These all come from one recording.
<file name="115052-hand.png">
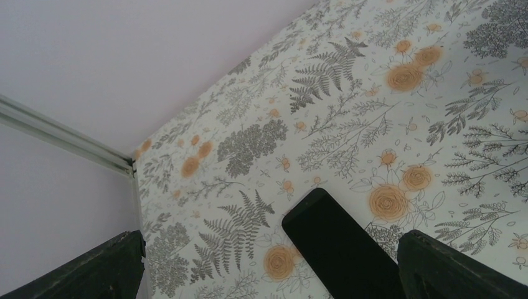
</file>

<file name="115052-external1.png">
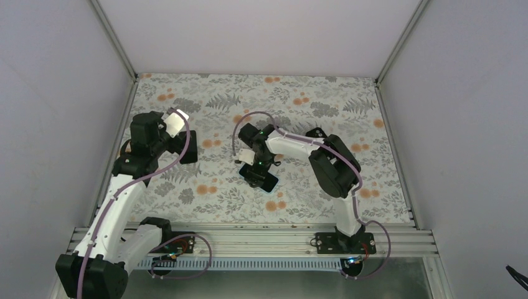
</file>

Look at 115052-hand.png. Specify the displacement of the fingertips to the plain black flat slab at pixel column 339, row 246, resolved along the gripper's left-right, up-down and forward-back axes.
Looks like 7.9 cm to the right, 15.1 cm down and 15.3 cm forward.
